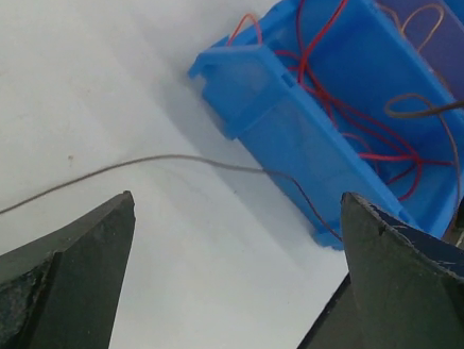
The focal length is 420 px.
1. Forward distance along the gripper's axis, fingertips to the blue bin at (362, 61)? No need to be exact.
26 cm forward.
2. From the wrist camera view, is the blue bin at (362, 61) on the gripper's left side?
Nope.
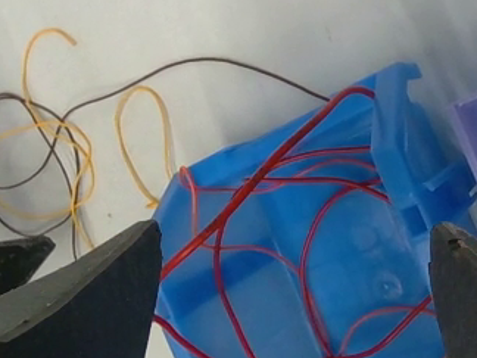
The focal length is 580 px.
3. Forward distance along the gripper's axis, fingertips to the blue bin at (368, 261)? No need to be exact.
10 cm forward.
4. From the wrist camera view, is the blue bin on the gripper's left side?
Nope.
